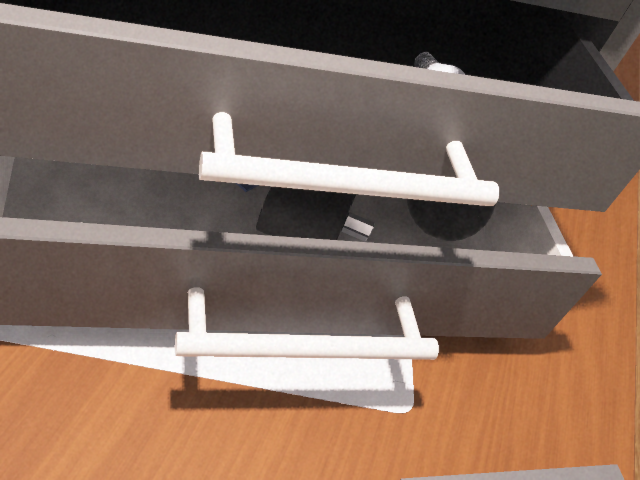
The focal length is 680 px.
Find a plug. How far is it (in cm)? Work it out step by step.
Location: (311, 215)
Opposite edges: (261, 210), (366, 219)
Span in pixels = √((366 - 261)² + (219 - 210)²) = 105 px
Physical span ≈ 6.3 cm
Depth = focal length · physical span / span in pixels = 680 · 6.3 / 105 = 40.8 cm
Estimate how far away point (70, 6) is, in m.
0.368
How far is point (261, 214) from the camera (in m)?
0.395
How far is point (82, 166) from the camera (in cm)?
41.1
